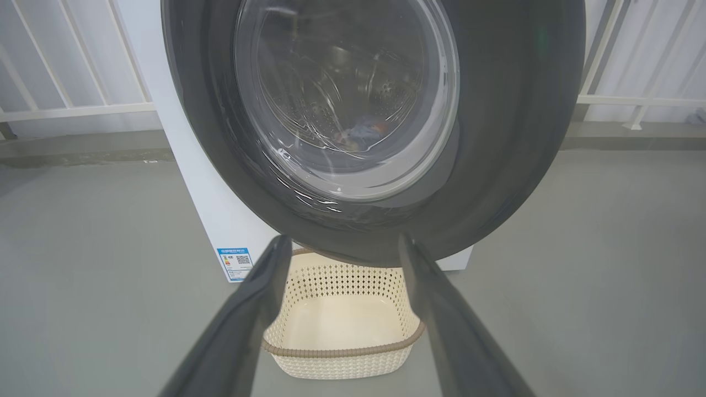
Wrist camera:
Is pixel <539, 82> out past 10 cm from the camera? yes
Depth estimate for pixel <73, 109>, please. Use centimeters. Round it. I'd estimate 102 cm.
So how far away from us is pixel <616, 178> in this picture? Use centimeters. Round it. It's 104 cm away.
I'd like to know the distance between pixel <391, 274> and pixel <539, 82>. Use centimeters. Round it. Around 43 cm.
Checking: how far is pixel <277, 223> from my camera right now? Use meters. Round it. 0.43 m from the camera.
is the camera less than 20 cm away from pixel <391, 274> no
